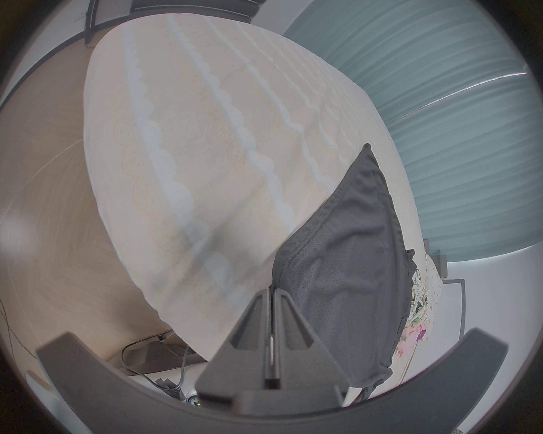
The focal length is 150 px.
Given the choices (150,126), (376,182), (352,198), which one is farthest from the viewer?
(376,182)

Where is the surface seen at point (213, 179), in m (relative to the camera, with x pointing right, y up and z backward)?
(-0.043, 0.028, -0.104)

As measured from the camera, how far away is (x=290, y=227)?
0.135m

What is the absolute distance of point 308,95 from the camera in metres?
0.212

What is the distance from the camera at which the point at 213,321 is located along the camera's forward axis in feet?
0.289

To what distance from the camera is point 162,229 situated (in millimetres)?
82

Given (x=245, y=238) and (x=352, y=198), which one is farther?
(x=352, y=198)

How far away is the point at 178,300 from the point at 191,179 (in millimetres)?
85

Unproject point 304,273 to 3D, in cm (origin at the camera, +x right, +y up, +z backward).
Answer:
(3.0, -5.1, -12.6)

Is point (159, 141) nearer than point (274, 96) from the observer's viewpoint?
Yes

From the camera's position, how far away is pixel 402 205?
1.577ft

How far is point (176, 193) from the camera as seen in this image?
0.293 feet

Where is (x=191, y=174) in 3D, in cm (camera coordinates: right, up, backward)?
(-5.7, 3.1, -9.6)

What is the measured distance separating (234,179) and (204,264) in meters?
0.068

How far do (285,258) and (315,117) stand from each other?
0.720ft

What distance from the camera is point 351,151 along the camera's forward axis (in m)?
0.248

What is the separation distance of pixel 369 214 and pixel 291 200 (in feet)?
0.546

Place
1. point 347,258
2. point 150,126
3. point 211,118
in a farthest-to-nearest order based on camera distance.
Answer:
point 347,258 > point 211,118 > point 150,126

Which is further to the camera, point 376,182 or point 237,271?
point 376,182

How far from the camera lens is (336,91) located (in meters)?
0.324

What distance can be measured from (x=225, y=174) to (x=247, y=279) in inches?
3.26

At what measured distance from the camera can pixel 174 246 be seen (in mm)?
85

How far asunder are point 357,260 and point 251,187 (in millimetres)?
169
